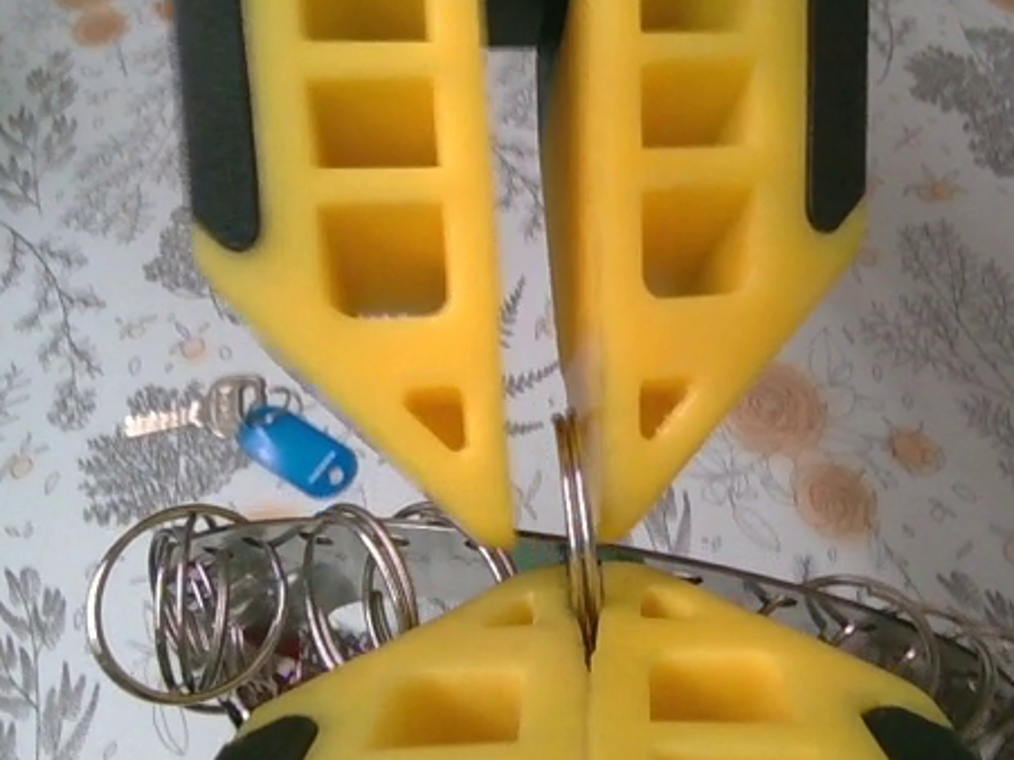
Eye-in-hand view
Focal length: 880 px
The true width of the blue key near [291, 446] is 2.0 centimetres.
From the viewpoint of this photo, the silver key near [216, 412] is 33.2 centimetres away.
